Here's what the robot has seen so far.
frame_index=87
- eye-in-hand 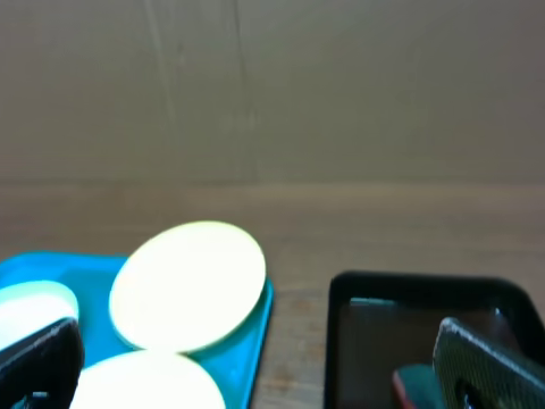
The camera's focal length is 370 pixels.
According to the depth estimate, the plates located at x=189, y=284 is 445mm from the camera.
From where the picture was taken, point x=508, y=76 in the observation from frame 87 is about 514mm away.
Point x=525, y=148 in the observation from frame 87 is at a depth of 561mm.
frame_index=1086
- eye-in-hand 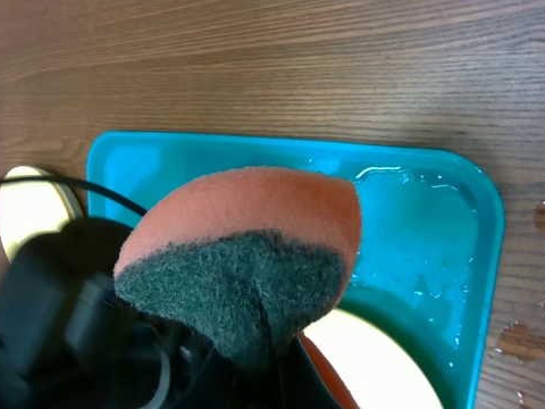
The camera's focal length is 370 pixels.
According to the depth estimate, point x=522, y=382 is 264mm from the camera.
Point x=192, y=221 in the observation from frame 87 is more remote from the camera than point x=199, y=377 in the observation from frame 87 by 254mm.
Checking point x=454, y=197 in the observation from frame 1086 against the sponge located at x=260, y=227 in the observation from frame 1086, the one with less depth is the sponge located at x=260, y=227 in the observation from frame 1086.
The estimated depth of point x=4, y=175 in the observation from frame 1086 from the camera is 532mm.
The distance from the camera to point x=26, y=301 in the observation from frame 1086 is 151mm.
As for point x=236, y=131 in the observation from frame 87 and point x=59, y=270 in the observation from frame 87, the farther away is point x=236, y=131 in the observation from frame 87.
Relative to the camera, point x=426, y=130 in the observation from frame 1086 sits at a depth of 267mm.
